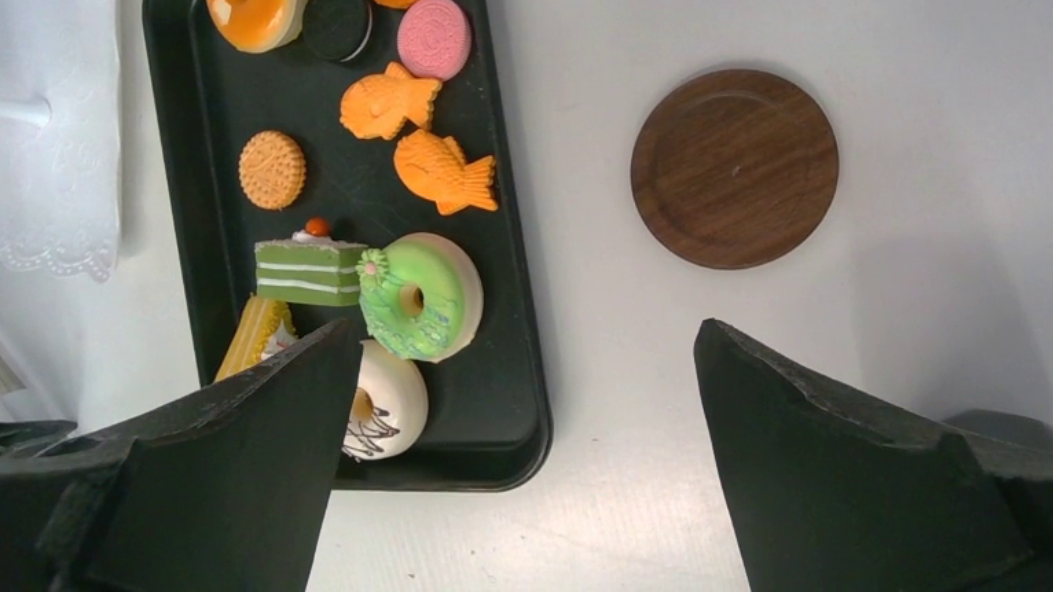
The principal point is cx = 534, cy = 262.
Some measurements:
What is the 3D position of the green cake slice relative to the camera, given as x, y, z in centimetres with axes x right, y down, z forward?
(-13.1, 0.7, 33.7)
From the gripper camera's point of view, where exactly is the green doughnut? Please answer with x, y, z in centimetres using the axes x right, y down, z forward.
(-6.1, 2.0, 32.1)
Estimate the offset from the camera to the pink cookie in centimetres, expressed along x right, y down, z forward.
(-5.4, -11.9, 31.8)
